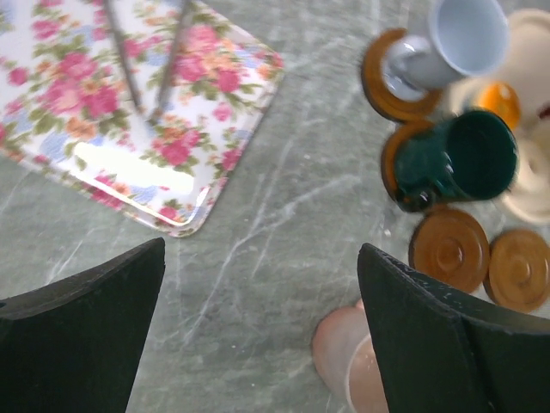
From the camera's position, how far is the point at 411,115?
39.0 cm

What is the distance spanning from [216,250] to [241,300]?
56 millimetres

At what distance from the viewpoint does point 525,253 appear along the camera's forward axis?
0.428 m

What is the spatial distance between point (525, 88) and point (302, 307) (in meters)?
0.411

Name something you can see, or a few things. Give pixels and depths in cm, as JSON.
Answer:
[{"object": "floral tray", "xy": [215, 86], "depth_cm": 33.8}]

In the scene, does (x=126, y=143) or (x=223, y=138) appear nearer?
(x=126, y=143)

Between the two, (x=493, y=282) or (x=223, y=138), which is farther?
(x=493, y=282)

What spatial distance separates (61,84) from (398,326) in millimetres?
338

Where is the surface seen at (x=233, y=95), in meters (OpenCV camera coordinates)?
(-0.041, -0.116, 0.342)

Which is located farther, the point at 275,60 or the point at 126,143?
the point at 275,60

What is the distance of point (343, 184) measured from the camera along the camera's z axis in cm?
37.4

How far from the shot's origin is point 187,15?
333 millimetres

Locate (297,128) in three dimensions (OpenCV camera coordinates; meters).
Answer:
(0.026, -0.086, 0.363)

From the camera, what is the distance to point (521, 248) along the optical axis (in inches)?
16.79

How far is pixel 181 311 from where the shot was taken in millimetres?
322

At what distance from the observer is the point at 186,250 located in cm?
32.6

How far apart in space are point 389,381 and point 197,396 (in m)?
0.273

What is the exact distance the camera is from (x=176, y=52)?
32.9 centimetres
